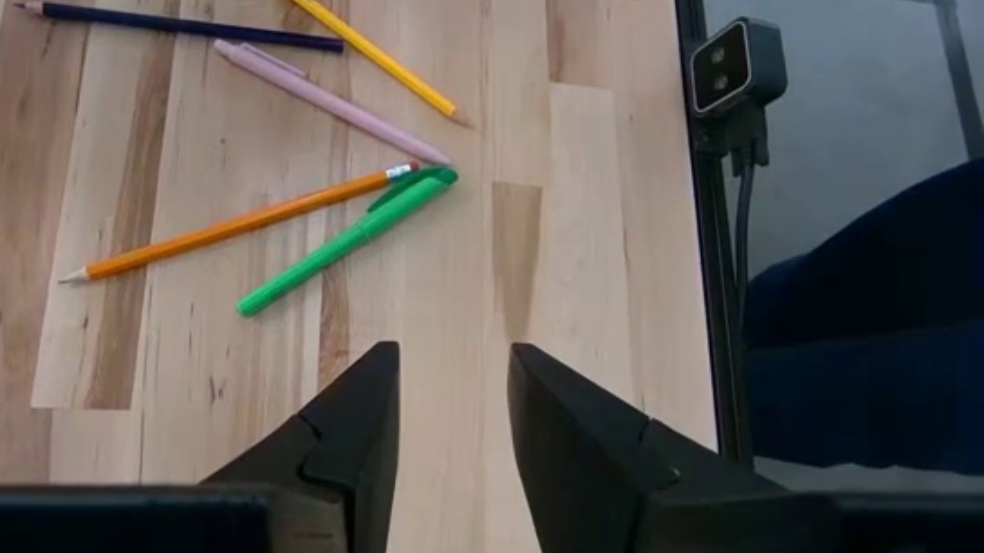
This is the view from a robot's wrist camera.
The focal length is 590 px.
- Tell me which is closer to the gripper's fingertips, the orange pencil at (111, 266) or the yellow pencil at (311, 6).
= orange pencil
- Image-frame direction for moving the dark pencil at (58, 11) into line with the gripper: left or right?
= right
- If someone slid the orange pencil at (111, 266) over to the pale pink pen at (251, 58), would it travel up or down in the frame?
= up
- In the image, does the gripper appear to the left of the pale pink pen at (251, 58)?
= No.
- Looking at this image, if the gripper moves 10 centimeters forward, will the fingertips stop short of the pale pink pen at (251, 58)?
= Yes.
